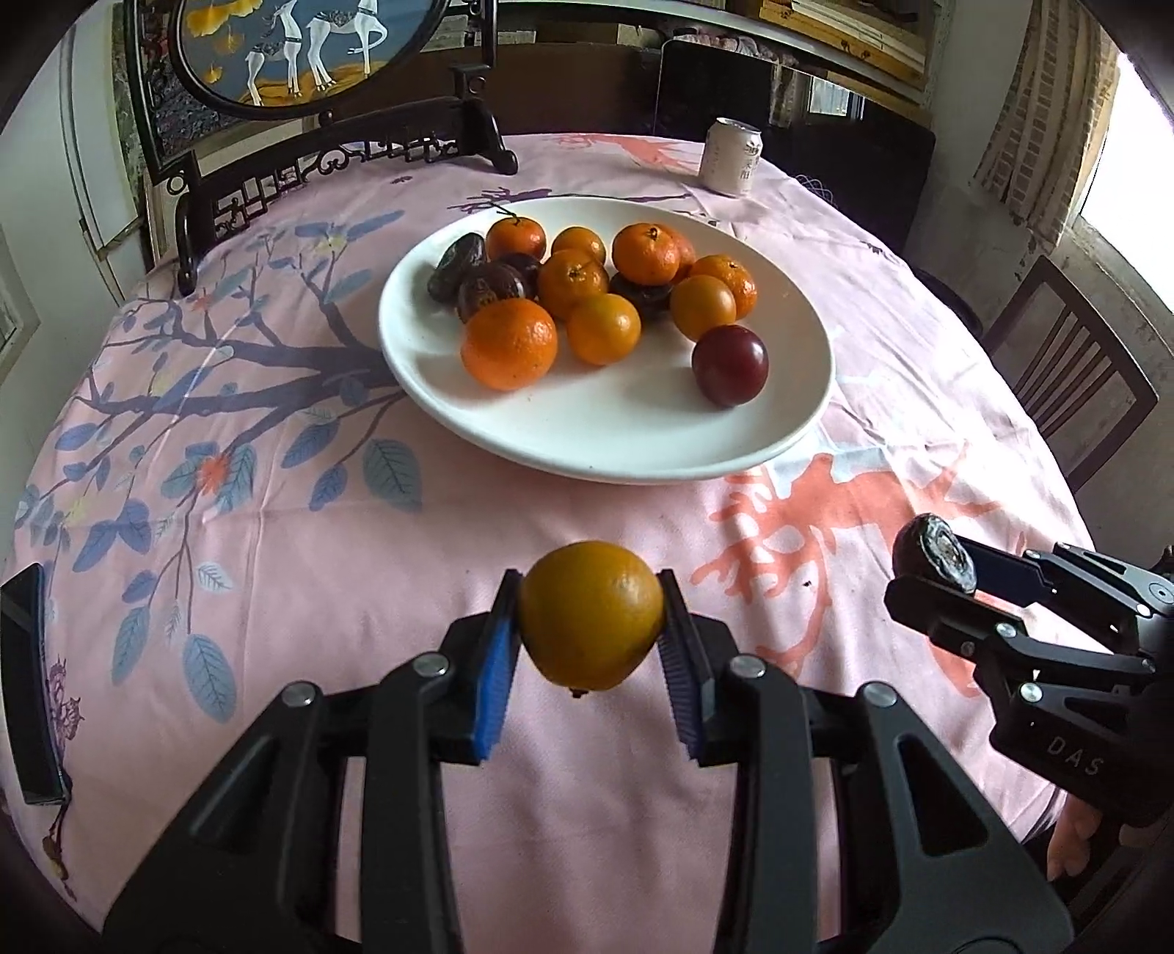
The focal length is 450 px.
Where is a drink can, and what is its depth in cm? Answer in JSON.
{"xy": [728, 156], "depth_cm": 39.4}
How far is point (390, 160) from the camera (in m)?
0.44
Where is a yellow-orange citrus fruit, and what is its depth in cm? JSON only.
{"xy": [591, 615], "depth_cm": 9.3}
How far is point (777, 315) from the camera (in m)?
0.26
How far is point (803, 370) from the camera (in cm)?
22.3
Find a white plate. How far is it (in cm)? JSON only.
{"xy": [624, 448], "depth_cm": 20.0}
